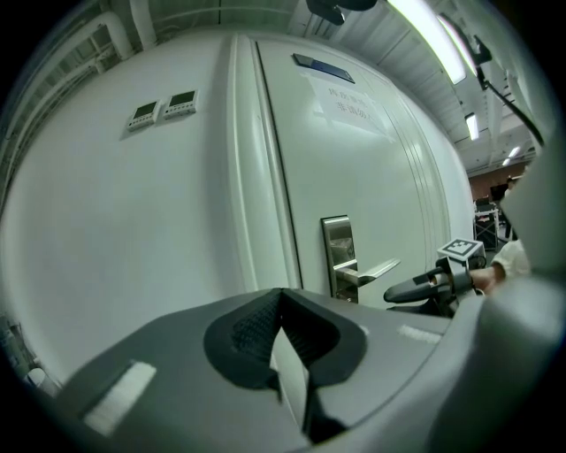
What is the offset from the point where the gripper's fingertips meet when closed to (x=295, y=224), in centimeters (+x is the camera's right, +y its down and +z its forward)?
(1.8, -5.7, 14.0)

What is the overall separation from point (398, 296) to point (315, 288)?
0.496ft

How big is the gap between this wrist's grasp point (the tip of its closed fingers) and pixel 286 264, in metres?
0.131

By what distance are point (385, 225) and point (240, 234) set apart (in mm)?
363

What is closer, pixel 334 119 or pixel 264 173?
pixel 264 173

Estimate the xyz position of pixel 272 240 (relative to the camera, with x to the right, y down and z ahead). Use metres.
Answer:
(-0.016, 0.024, 0.231)

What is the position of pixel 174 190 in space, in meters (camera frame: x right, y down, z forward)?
(-0.197, -0.066, 0.202)

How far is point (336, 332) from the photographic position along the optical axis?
52 millimetres

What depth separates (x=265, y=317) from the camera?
0.081 m

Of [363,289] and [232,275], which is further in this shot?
[363,289]

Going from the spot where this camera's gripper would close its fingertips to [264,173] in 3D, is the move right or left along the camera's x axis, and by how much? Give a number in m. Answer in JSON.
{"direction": "left", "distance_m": 0.040}

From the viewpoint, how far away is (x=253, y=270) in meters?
0.208

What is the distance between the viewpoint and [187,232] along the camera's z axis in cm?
20.4

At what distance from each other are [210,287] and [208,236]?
3.58 inches

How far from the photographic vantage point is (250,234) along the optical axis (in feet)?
0.703

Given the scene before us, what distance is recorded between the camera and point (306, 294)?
9.5 centimetres

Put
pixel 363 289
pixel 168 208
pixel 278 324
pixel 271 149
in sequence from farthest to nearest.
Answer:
pixel 363 289 > pixel 271 149 > pixel 168 208 > pixel 278 324

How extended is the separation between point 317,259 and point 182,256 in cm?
25.1

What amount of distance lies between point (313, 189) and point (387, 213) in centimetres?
24.2

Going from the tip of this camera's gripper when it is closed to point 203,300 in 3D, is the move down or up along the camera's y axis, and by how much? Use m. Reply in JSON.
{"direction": "down", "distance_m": 0.079}

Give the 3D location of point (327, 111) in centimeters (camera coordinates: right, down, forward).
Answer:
(12.8, -32.7, 29.7)

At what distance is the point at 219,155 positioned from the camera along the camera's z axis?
8.83 inches

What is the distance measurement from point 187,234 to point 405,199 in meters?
0.607

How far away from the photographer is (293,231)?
0.251 meters

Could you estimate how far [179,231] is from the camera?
0.658 ft

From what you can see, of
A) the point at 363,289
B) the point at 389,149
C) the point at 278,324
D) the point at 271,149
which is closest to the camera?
the point at 278,324

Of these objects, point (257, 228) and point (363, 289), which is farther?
point (363, 289)
